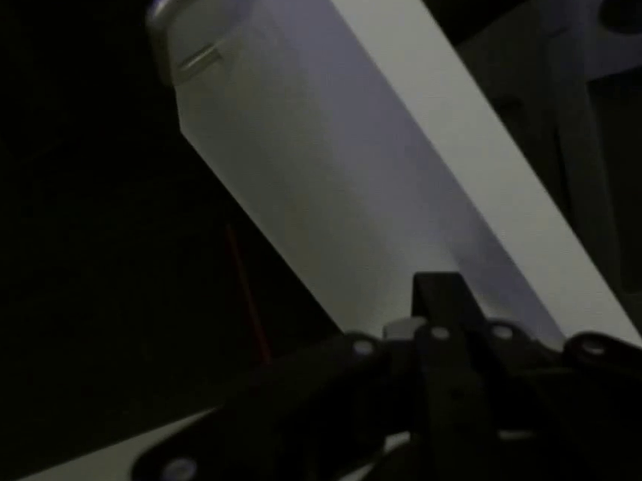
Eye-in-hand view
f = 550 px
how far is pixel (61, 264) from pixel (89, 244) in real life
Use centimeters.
The distance is about 5.6 centimeters.
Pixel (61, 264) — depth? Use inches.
Its depth is about 37.1 inches.
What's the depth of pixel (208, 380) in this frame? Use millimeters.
Depth: 1007 millimeters.
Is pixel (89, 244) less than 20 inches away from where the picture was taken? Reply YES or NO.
NO.
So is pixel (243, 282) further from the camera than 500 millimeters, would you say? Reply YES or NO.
YES.
